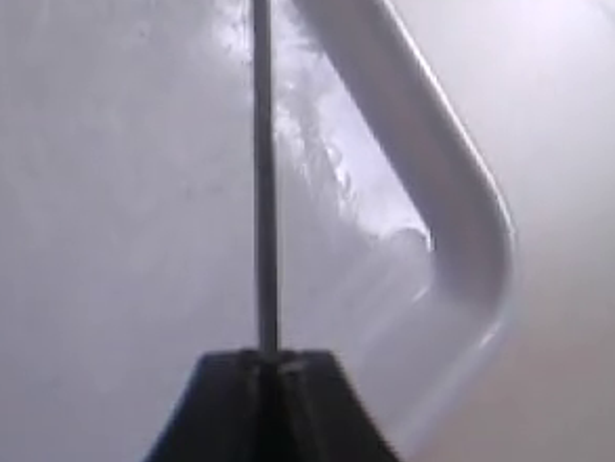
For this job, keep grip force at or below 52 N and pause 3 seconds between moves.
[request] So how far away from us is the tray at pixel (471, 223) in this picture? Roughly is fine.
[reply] 10 in.
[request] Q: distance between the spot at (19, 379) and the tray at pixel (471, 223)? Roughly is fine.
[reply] 5 in.
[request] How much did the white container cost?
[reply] I can't tell its price.
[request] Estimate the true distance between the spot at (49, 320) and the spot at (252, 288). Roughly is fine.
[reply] 2 in.
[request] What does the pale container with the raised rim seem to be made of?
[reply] Smooth, shiny plastic, it seems.
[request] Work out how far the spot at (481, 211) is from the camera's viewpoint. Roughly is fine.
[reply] 10 in.
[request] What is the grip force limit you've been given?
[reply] My grip force limit is 52 N.
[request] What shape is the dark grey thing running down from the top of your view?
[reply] Long, thin and straight.
